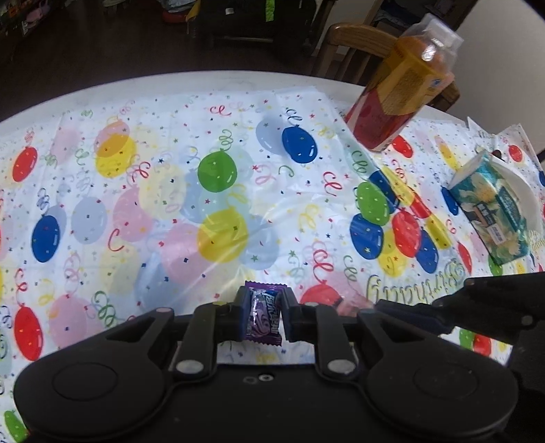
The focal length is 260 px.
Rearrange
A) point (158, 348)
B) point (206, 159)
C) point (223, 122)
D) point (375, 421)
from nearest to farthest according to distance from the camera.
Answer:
1. point (375, 421)
2. point (158, 348)
3. point (206, 159)
4. point (223, 122)

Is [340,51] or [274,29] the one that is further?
[274,29]

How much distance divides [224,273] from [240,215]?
0.175 ft

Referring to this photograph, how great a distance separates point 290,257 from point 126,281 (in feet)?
0.456

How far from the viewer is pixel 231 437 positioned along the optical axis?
3.7 cm

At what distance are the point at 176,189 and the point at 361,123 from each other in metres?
0.221

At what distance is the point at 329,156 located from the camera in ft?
0.917

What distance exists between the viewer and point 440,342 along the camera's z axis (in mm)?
60

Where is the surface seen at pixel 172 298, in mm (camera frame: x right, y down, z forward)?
(-77, 59, 183)

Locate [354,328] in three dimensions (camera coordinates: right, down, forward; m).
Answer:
(0.032, 0.042, 0.091)

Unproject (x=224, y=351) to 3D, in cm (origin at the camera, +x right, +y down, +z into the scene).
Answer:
(-3.6, 9.9, 17.6)

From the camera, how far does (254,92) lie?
0.298 m

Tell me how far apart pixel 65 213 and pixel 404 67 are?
358 mm

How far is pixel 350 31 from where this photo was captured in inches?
19.43

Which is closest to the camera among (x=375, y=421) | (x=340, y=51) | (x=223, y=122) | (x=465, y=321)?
(x=375, y=421)

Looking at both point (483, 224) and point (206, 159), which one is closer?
point (206, 159)

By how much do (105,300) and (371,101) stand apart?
1.075ft

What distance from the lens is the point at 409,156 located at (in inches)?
12.77

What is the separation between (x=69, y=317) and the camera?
0.151m

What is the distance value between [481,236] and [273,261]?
33.6 cm

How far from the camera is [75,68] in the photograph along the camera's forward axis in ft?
3.822

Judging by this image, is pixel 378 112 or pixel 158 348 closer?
pixel 158 348

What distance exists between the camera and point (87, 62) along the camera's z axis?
47.69 inches
